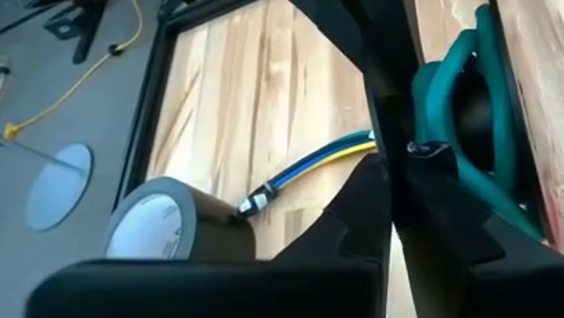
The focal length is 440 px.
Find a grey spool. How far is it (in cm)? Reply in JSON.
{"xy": [195, 237], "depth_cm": 31.7}
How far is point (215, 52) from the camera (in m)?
0.54
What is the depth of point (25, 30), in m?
3.16
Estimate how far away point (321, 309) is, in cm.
3.5
